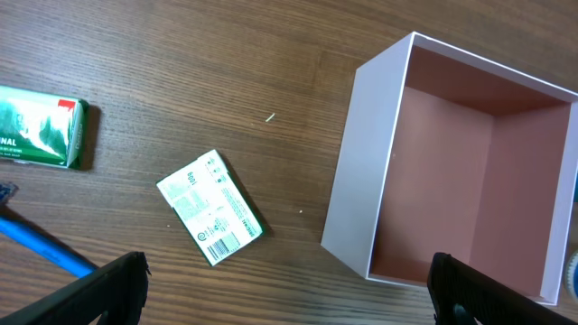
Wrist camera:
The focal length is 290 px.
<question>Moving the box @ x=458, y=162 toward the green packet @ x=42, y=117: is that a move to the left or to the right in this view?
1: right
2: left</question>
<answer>2</answer>
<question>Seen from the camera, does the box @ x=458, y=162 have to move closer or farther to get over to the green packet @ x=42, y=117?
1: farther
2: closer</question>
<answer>2</answer>
